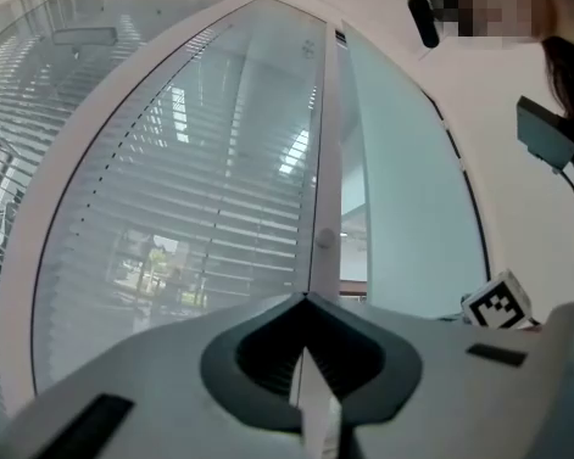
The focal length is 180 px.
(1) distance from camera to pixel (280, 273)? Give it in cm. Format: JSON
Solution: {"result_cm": 30.1}
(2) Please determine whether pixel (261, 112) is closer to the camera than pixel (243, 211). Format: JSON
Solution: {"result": false}
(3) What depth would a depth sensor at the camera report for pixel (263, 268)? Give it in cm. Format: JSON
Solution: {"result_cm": 29.6}
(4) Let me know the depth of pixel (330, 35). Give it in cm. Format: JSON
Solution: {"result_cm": 53.5}
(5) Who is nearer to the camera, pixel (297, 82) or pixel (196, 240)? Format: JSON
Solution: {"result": "pixel (196, 240)"}
